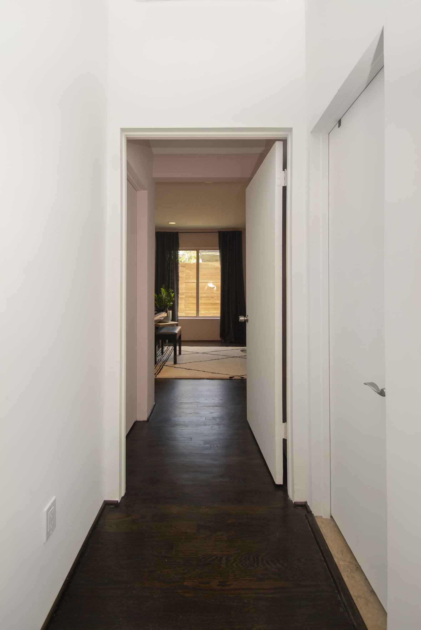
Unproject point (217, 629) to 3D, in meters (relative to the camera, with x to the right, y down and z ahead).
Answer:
(0.02, 1.08, 1.22)

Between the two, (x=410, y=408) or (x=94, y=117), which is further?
(x=94, y=117)

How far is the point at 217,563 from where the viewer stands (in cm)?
151

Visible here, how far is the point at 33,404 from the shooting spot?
1129 mm

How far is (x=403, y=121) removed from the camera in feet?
3.15

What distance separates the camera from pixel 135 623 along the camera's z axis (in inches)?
48.8

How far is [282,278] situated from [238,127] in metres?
1.03

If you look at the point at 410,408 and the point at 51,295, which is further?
the point at 51,295

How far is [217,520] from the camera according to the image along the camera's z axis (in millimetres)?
1802

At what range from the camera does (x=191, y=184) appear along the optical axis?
4969 millimetres

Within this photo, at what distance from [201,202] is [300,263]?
4377 mm

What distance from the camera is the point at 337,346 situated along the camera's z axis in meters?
1.70

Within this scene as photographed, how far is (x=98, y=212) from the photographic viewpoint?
1.78 m

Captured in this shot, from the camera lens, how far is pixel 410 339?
3.12 feet

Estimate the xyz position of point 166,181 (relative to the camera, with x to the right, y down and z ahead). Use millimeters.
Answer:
(-473, -1436, 3818)

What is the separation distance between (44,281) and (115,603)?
121 cm

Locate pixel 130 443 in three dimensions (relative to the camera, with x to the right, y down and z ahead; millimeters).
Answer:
(-612, 983, 2709)

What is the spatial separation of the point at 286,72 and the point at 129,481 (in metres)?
2.51

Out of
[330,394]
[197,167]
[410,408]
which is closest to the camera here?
[410,408]

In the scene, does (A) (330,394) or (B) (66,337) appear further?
(A) (330,394)

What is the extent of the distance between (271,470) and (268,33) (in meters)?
2.49

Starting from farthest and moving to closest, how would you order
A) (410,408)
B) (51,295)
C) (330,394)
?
(330,394) > (51,295) > (410,408)

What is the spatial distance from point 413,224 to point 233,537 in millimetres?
1547
